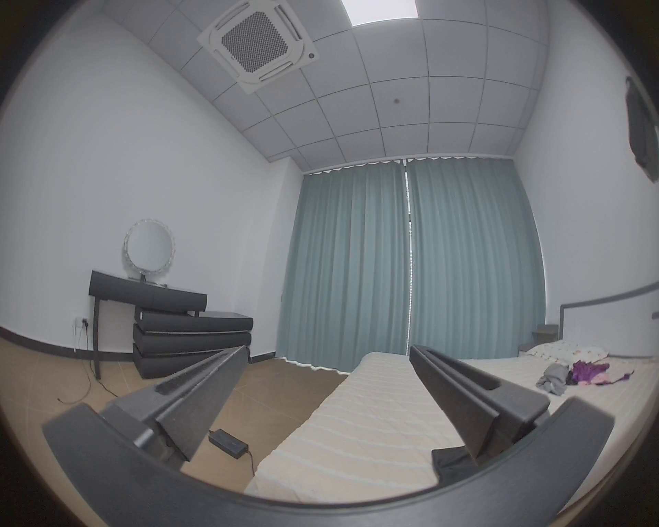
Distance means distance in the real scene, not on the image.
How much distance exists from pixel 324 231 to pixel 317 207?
1.458 ft

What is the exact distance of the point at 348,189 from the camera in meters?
2.45

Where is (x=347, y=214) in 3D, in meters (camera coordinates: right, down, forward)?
(0.257, -0.663, 2.347)

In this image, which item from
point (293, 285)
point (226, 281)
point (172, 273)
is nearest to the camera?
point (172, 273)

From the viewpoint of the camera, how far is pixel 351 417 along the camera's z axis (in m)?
0.51

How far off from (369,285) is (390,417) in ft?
5.05

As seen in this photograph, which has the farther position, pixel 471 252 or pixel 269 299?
pixel 269 299

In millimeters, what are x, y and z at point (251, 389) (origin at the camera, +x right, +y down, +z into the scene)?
(-661, 1079, 1249)

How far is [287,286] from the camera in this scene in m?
2.42

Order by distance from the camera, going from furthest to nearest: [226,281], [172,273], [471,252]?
1. [226,281]
2. [471,252]
3. [172,273]

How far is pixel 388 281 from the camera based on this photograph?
1923 mm

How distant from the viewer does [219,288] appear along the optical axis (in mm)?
1918

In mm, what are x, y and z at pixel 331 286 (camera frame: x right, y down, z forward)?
(31, 282, 2172)

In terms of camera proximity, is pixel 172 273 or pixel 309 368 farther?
pixel 309 368

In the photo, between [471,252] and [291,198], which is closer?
[471,252]

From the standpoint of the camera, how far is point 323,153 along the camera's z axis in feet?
7.81

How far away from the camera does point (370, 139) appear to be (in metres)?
2.02

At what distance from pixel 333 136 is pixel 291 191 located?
1.01m

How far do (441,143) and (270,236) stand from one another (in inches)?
101.28

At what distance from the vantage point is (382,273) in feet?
6.44

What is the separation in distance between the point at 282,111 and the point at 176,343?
103.54 inches

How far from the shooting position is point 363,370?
1.04 metres

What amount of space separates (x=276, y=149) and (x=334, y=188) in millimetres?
1068
